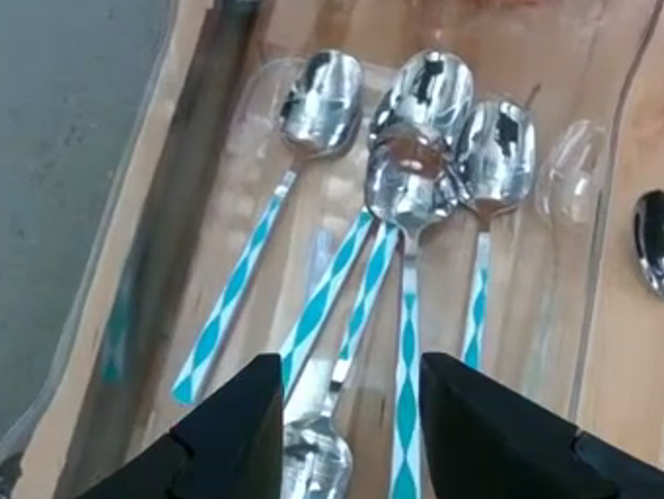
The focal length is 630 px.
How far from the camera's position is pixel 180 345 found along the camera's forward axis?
286 millimetres

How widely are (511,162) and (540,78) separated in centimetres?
6.0

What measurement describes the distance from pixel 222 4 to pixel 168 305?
153 millimetres

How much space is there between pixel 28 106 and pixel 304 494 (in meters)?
1.21

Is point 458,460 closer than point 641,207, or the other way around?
point 458,460

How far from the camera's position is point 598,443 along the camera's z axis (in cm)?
7.3

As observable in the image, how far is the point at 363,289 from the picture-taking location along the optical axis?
27.8 cm

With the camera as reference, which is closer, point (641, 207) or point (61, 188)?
point (641, 207)

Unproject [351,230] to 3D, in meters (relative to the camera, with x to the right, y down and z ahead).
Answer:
(0.008, -0.008, 0.285)

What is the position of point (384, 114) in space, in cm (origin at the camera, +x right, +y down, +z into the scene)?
(2.4, -6.4, 30.3)

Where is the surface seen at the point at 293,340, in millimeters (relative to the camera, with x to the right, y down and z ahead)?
(-17, 40, 275)

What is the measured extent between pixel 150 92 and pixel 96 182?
37.56 inches

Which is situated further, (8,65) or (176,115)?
(8,65)

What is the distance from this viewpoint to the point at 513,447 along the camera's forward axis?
72 millimetres

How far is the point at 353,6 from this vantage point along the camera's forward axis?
332 mm

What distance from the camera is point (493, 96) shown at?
318mm

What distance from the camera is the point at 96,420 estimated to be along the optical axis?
10.51 inches

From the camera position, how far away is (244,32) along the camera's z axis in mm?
325

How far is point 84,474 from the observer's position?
10.32 inches

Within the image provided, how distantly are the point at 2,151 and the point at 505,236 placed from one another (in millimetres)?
1185

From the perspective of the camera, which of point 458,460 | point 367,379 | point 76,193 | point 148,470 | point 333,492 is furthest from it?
point 76,193

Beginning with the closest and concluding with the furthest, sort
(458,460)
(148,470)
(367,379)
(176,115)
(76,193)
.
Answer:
(148,470)
(458,460)
(367,379)
(176,115)
(76,193)

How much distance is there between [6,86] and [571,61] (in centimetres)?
123.2
